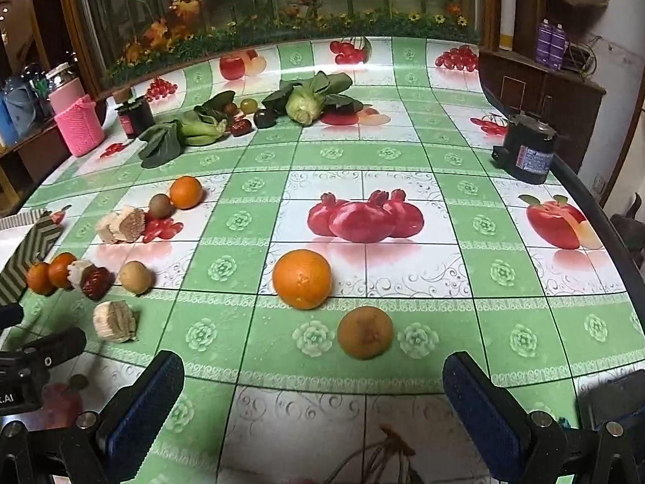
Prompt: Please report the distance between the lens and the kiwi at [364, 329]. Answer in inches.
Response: roughly 5.9in

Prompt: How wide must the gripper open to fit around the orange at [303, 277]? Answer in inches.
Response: roughly 1.3in

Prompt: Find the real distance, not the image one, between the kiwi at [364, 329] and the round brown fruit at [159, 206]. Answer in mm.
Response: roughly 202mm

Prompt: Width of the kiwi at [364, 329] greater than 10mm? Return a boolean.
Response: true

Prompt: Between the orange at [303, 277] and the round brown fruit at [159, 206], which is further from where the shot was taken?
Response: the round brown fruit

